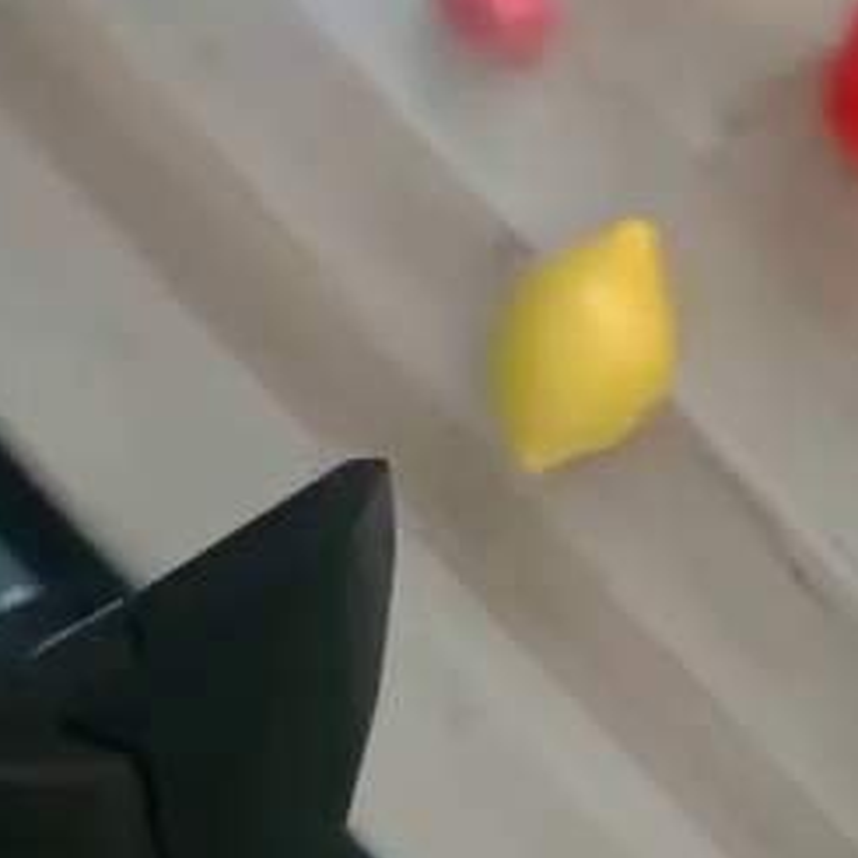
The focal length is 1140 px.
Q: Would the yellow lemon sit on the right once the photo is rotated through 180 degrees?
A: no
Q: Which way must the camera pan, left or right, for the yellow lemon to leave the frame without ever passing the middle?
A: left
